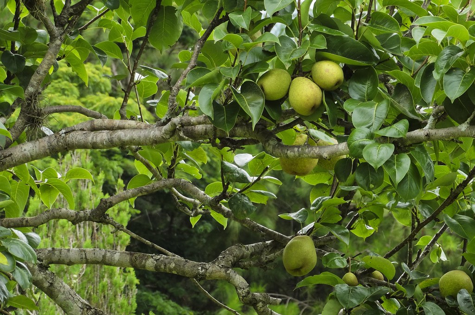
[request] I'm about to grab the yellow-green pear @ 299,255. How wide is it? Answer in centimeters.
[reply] Approximately 6.6 centimeters
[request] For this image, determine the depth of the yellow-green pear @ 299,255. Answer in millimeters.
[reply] Approximately 1392 millimeters
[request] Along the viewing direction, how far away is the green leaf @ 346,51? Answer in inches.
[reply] Approximately 45.5 inches
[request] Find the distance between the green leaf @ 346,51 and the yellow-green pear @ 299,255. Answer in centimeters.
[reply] Approximately 43.8 centimeters
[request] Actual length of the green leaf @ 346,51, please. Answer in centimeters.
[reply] Approximately 9.4 centimeters
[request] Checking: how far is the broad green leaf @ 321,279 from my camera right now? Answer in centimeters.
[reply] Approximately 132.7 centimeters
